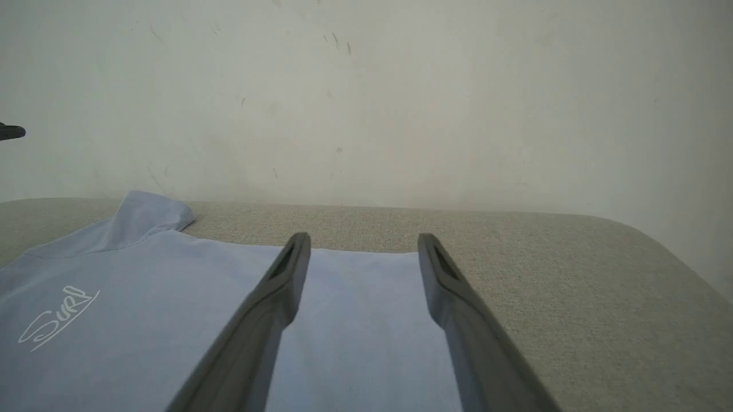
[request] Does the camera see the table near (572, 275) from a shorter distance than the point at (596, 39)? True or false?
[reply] True.
